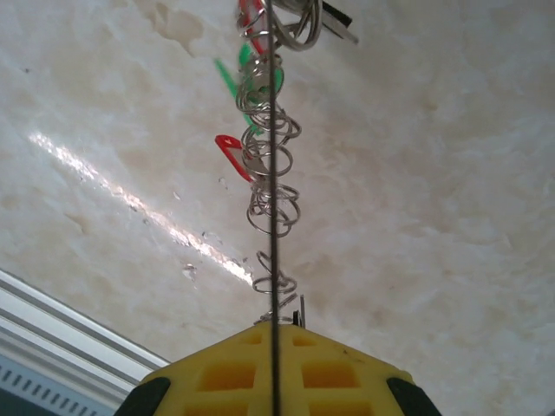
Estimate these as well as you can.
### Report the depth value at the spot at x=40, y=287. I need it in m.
0.329 meters

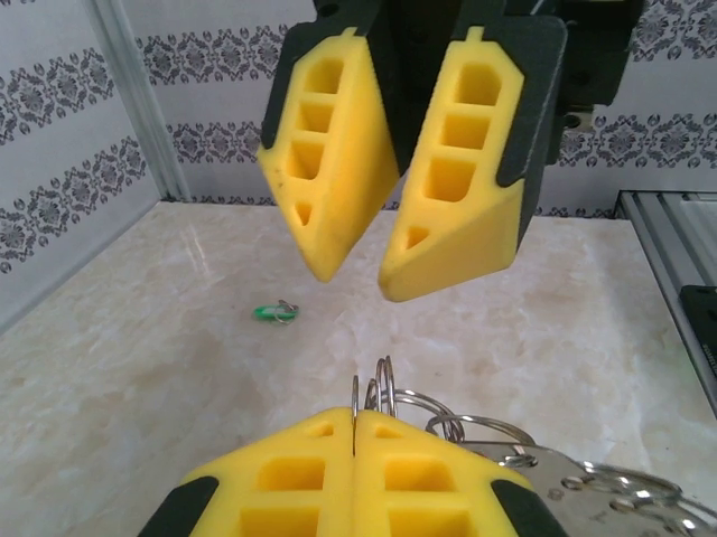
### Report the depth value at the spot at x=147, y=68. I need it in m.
0.691 meters

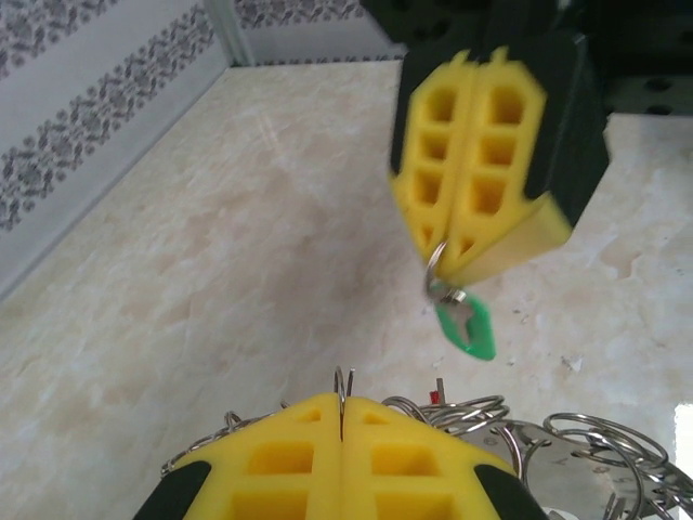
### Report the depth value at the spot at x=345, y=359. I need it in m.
0.351 meters

